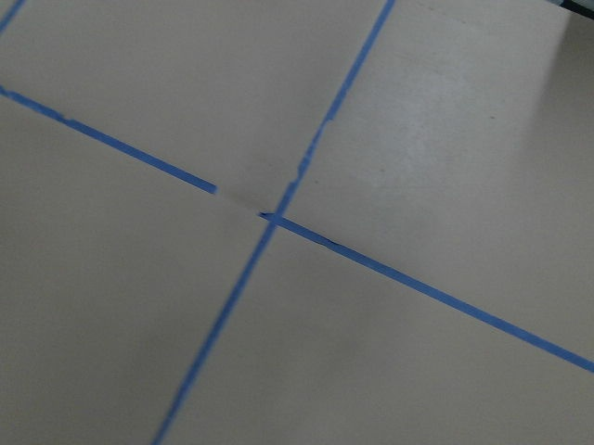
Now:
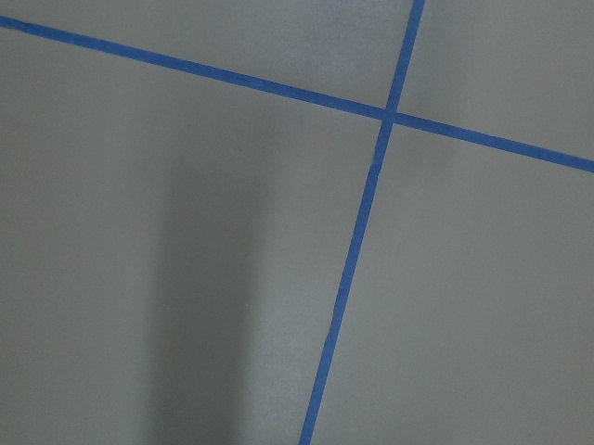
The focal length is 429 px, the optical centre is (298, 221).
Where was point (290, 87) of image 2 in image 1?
[548, 342]
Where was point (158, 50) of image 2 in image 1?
[440, 287]
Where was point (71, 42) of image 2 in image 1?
[369, 266]
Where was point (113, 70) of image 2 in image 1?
[400, 297]
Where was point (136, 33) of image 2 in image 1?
[424, 270]
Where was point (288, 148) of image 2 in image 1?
[543, 396]
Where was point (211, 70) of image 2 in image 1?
[483, 314]
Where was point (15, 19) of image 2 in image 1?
[324, 236]
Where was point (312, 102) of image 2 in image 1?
[566, 358]
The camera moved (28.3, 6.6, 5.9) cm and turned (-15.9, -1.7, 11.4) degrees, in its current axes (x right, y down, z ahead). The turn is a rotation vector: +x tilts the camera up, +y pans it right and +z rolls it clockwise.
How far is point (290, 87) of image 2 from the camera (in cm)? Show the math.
In image 1: (548, 342)
Lens distortion: small
Corrected for the turn = (548, 342) rotated by (15.9, 1.7, -11.4) degrees = (567, 170)
Disparity in x = 567 − 290 = 277 px
Pixels from centre = 567 − 298 = 269 px
Depth = (focal length × move right − pixels from centre × move ahead) / disparity = (429 × 28.3 − 269 × 5.9) / 277 = (12140.7 − 1587.1) / 277 = 10553.6 / 277 = 38.1 cm
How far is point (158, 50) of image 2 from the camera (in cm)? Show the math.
In image 1: (440, 287)
Lens distortion: small
Corrected for the turn = (440, 287) rotated by (15.9, 1.7, -11.4) degrees = (454, 137)
Disparity in x = 454 − 158 = 296 px
Pixels from centre = 454 − 298 = 156 px
Depth = (focal length × move right − pixels from centre × move ahead) / disparity = (429 × 28.3 − 156 × 5.9) / 296 = (12140.7 − 920.4) / 296 = 11220.3 / 296 = 37.9 cm
